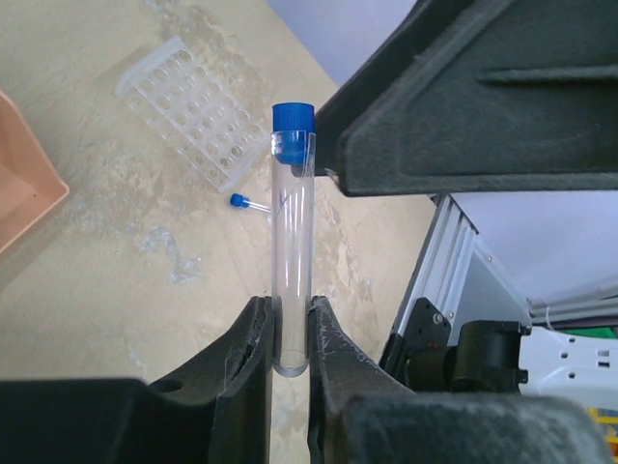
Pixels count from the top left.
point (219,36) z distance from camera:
471 mm.
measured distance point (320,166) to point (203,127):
312 mm.
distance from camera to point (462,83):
85 mm.
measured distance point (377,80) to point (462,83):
51 mm.
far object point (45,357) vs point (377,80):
Point (45,357).
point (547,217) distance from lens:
621 mm.
